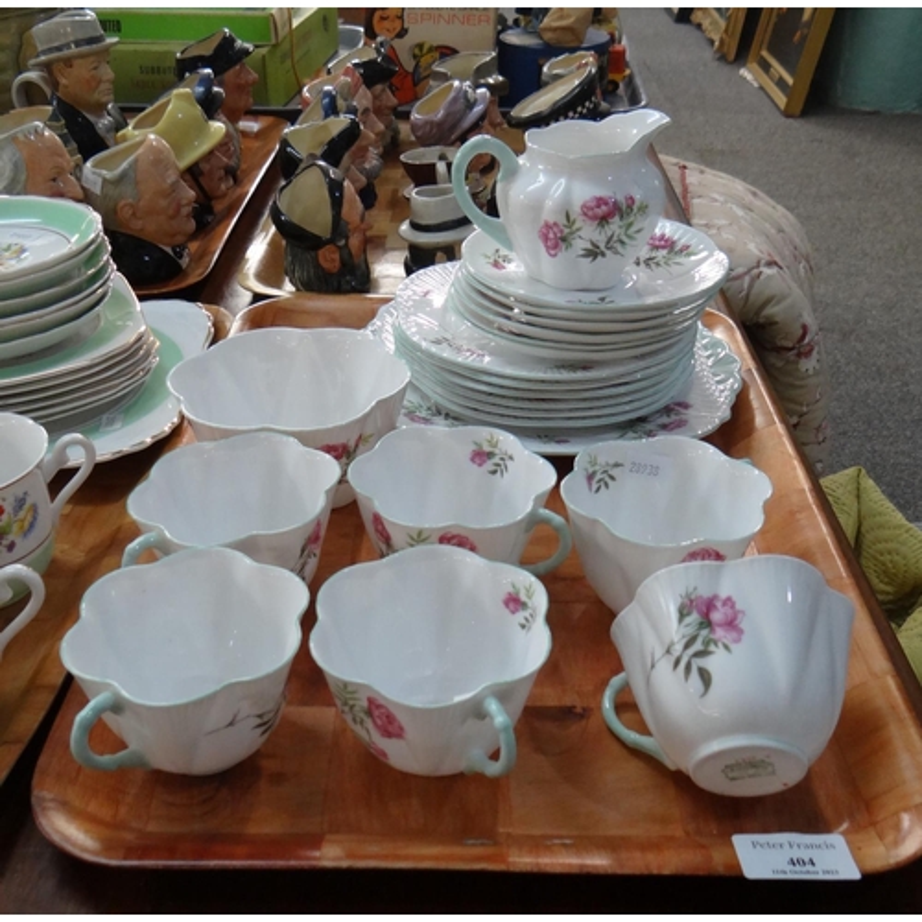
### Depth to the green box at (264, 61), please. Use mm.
1368

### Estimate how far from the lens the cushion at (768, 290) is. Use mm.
1158

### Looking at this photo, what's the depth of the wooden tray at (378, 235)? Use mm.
1157

